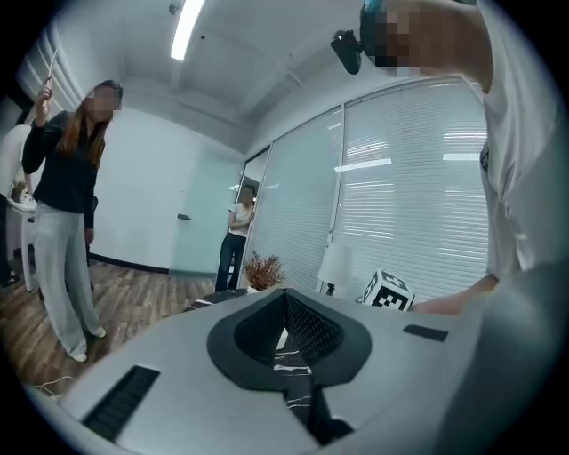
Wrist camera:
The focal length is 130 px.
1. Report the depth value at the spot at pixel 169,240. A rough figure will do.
Roughly 177 centimeters
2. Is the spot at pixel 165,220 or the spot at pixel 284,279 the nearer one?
The spot at pixel 284,279
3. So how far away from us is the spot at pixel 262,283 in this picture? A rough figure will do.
Roughly 60 centimeters
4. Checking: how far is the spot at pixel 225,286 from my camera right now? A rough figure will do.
Roughly 163 centimeters
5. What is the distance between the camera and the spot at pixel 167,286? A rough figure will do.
Roughly 145 centimeters
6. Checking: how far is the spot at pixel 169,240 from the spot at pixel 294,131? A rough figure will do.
Roughly 243 centimeters
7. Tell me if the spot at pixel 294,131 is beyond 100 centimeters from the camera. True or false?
True
